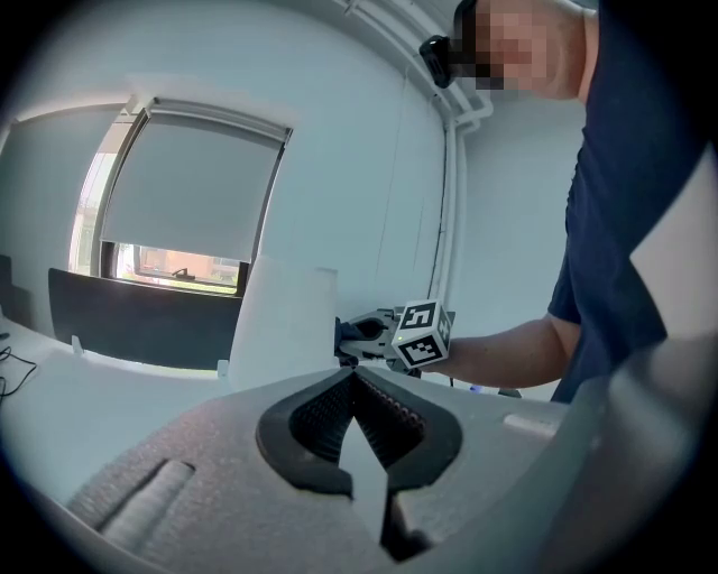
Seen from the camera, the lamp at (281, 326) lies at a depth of 186 mm.
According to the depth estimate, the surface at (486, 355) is 214 mm from the camera.
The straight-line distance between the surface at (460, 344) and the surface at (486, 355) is 45 mm.
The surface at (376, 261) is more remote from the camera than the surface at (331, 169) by 200 mm.
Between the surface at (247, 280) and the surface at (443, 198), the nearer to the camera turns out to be the surface at (247, 280).
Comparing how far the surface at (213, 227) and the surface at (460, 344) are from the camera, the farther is the surface at (213, 227).
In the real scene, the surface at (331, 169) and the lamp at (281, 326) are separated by 690 mm, point to point.
